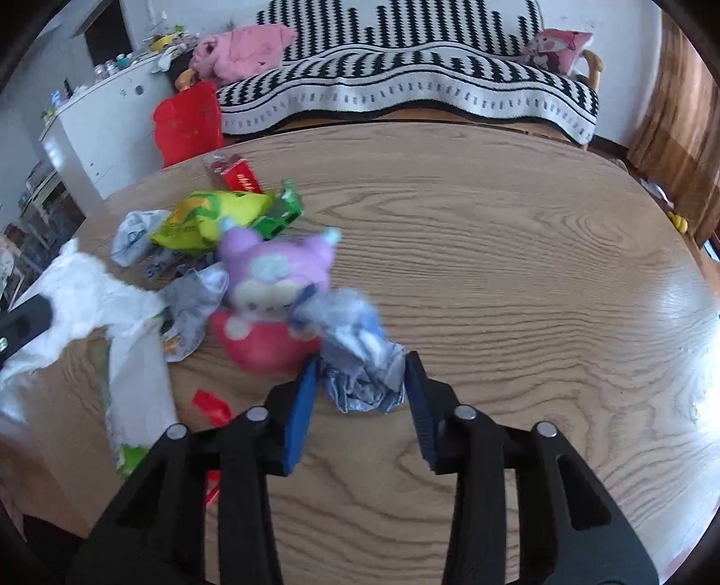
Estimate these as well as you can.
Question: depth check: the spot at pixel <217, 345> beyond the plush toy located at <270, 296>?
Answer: yes

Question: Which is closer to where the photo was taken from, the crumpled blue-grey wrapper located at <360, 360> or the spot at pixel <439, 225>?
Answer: crumpled blue-grey wrapper located at <360, 360>

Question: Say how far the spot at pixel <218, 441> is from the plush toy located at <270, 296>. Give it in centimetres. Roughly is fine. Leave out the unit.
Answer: 7

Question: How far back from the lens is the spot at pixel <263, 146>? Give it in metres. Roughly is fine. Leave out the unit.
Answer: 0.34

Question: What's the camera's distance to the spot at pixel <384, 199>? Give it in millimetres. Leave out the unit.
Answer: 229

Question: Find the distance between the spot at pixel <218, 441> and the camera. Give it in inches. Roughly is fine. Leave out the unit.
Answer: 3

